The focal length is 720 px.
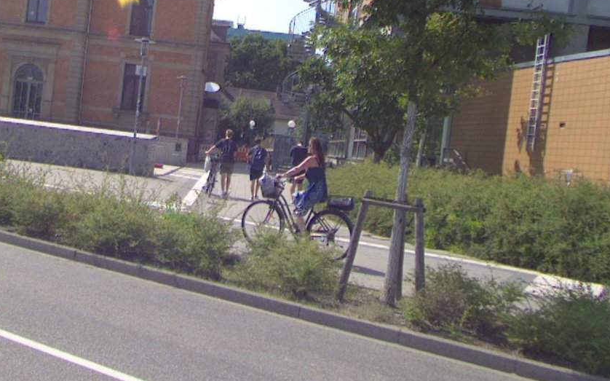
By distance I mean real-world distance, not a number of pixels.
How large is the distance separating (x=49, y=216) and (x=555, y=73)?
19.7 metres

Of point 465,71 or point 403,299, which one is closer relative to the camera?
point 465,71

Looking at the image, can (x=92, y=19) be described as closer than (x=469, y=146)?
No

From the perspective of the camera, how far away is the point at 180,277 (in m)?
8.02

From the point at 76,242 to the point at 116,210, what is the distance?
26.4 inches

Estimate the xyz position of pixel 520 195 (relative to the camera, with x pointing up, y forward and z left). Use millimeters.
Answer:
(-58, 13485, -3630)

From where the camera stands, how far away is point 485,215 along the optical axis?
13967 mm

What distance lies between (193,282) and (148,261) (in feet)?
3.54

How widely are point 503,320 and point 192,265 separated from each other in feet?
11.2

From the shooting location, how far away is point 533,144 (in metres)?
25.2

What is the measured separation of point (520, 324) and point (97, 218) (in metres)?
4.95

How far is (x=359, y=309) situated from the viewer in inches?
297

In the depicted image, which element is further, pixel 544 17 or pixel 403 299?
pixel 403 299

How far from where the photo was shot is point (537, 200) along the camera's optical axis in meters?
13.7

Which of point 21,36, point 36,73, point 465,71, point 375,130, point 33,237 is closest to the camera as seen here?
point 465,71

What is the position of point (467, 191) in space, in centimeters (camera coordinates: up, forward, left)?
(0, 1449, -297)

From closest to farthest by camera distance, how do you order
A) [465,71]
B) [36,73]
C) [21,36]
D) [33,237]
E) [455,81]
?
[465,71]
[455,81]
[33,237]
[21,36]
[36,73]

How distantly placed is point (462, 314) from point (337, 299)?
126cm

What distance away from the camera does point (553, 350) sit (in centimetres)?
722

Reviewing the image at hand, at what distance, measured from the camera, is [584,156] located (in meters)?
23.0

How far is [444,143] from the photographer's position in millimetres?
33728

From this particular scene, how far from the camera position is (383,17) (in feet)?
26.8

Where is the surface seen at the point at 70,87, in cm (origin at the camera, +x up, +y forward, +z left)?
(572, 3990, 1362)
